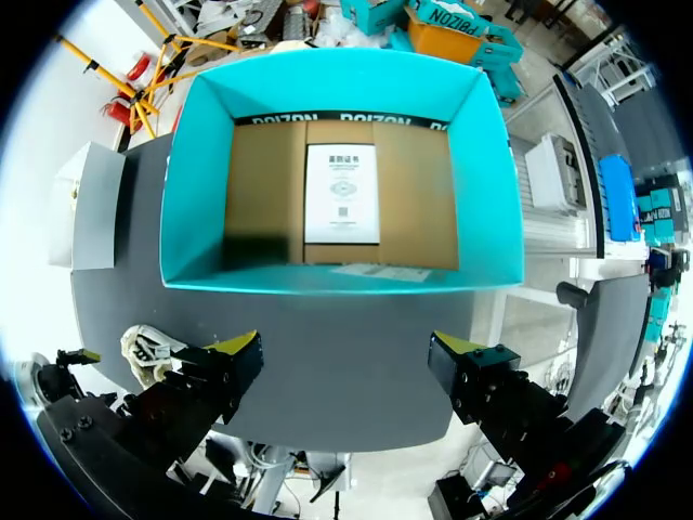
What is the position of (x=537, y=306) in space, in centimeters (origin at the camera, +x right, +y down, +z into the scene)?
(115.9, 30.1, 102.6)

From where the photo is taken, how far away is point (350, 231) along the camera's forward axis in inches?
13.62

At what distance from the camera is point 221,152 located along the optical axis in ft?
0.997

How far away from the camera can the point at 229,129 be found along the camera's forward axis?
0.313 meters

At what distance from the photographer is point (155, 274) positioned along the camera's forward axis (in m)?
0.344

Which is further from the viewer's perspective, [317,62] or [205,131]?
[205,131]

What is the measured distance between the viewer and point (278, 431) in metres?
0.351

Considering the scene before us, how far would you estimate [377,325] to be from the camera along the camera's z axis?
0.351 m

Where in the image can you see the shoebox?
[341, 280]

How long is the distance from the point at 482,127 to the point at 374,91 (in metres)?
0.162

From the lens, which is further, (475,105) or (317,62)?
(475,105)

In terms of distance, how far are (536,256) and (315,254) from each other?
1341mm

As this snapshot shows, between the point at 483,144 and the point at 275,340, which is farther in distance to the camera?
the point at 275,340

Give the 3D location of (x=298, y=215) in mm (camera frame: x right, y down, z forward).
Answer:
(-77, -64, 344)

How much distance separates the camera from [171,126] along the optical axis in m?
0.475

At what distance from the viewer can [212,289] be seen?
0.191 metres

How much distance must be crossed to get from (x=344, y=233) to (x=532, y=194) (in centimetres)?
132.2

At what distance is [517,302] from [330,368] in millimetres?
1212
